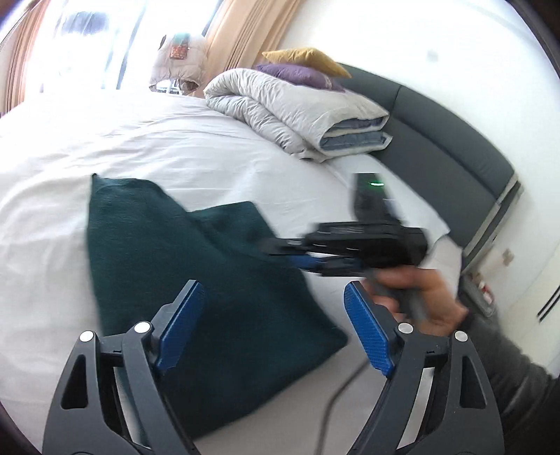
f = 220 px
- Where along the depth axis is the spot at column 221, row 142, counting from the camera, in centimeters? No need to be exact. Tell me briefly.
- It's roughly 71 cm from the lens.
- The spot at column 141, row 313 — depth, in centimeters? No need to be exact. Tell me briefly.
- 17 cm or so.
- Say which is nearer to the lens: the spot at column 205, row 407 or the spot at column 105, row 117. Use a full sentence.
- The spot at column 205, row 407 is closer to the camera.
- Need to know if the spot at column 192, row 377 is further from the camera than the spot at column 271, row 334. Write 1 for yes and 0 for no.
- 0
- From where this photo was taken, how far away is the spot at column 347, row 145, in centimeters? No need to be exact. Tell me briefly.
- 101 cm from the camera.
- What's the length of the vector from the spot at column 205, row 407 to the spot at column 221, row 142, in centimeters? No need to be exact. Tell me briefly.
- About 74 cm, straight-line.
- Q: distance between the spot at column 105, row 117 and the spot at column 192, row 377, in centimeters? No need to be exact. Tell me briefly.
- Close to 86 cm.
